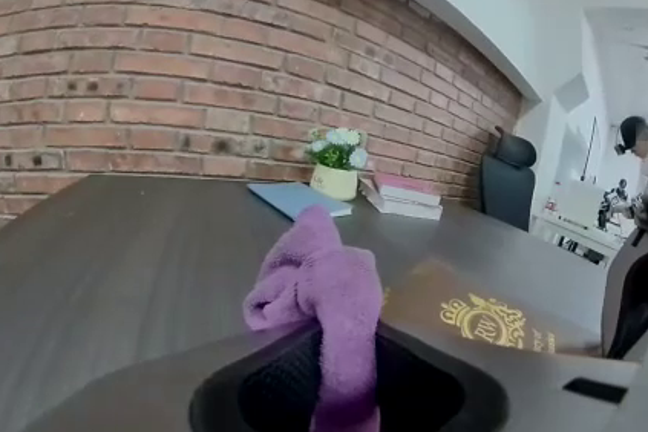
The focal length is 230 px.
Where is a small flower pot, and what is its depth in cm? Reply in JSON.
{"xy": [337, 184], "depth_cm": 56.7}
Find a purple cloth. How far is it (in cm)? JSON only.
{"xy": [310, 276], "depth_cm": 9.8}
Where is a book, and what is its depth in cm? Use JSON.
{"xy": [290, 198], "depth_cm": 48.0}
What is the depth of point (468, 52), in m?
0.820
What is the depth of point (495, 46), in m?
0.711
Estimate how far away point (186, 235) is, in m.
0.272
